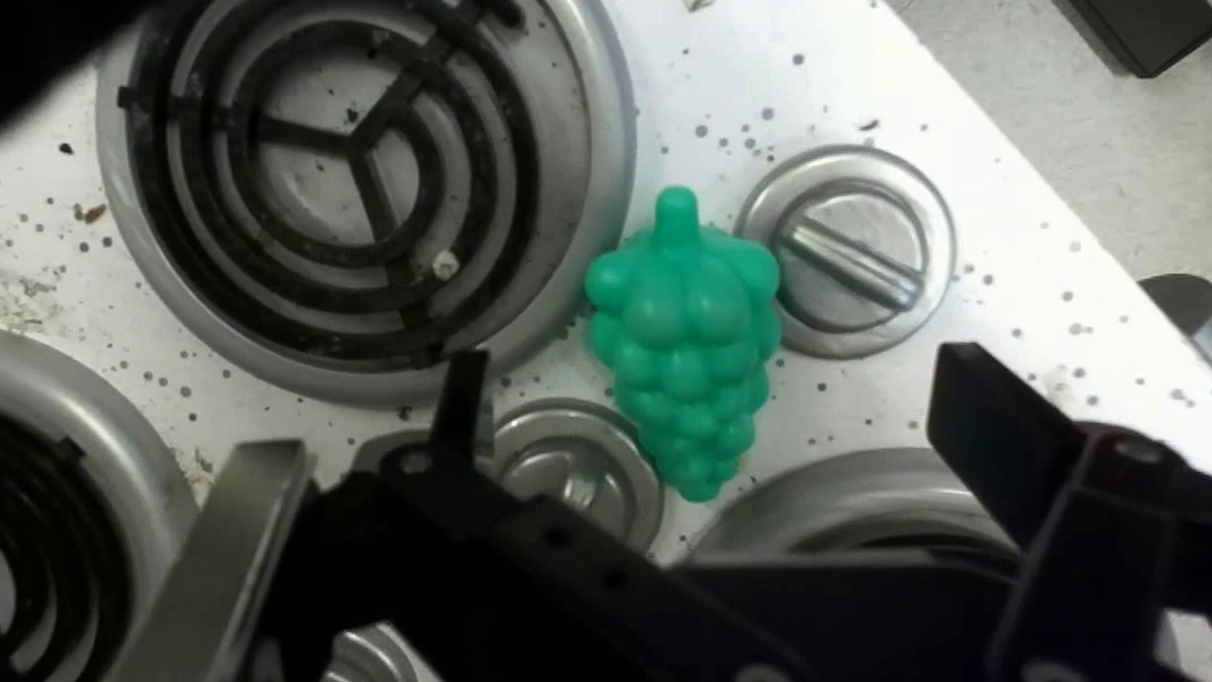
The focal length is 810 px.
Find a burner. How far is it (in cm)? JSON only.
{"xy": [351, 142], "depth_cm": 20.3}
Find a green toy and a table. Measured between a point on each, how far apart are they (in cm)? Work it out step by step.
Green toy: at (687, 344), depth ≈ 18.1 cm
Table: at (809, 92), depth ≈ 19.7 cm
Difference across the image ≈ 6.8 cm
Depth difference = 19.7 − 18.1 = 1.6 cm
Distance = √(difference across the image² + depth difference²) = √(6.8² + 1.6²) = 7.0 cm
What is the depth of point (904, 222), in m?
0.198
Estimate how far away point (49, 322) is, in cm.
22.8
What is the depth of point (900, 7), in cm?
72.1
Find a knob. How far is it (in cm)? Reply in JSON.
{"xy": [850, 252], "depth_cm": 19.6}
